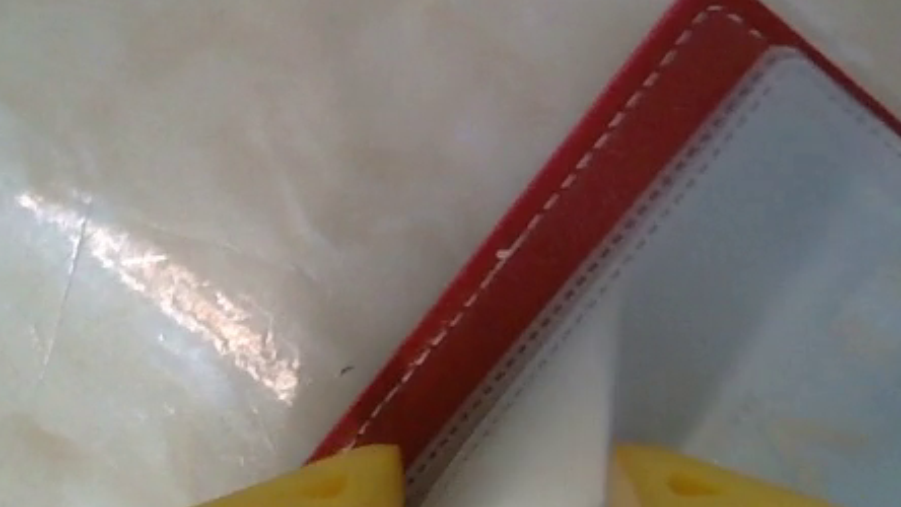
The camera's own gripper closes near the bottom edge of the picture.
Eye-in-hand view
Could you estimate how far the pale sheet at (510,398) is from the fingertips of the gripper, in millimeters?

10 millimeters.

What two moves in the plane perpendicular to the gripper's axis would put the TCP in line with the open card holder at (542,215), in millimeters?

4 millimeters to the right, 27 millimeters up.

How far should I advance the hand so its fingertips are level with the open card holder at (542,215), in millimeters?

17 millimeters.

